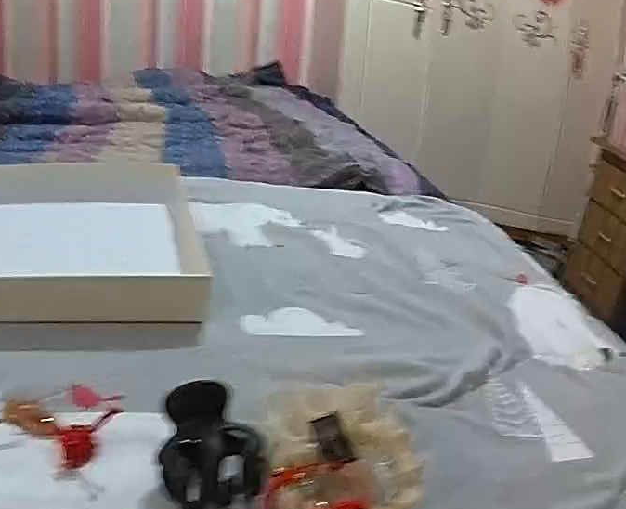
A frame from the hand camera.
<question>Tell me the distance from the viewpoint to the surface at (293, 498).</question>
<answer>0.7 feet</answer>
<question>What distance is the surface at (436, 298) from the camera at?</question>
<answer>1.5 feet</answer>
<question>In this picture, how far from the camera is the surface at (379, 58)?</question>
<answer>8.3 feet</answer>
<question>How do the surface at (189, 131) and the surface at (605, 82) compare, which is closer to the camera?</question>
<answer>the surface at (189, 131)</answer>
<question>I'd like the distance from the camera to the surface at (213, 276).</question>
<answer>1.4 feet</answer>
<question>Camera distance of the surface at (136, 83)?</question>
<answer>8.3 feet</answer>
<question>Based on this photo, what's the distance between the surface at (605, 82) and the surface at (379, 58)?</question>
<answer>4.4 feet</answer>
